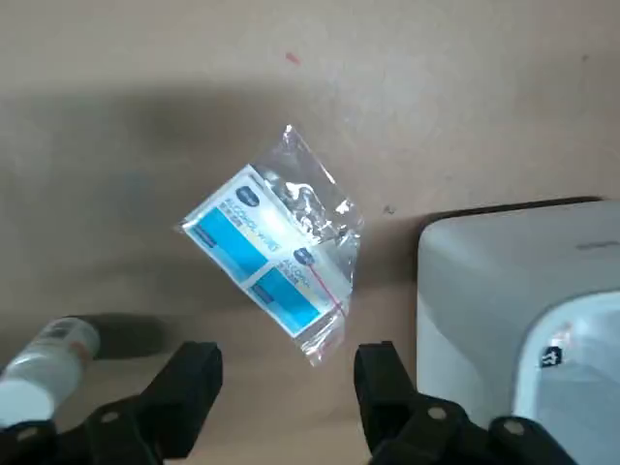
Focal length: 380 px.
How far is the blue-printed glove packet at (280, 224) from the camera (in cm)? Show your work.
Physical size ~ 10.7 cm
Opposite edges: (234, 175), (349, 298)
Apparent size = sqrt((349 - 234)**2 + (298 - 175)**2) = 168 px
Distance = focal length * physical size / apparent size = 380 * 10.7 / 168 = 24.2 cm
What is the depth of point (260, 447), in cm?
27.9
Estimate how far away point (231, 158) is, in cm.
21.1
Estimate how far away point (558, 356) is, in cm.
26.7
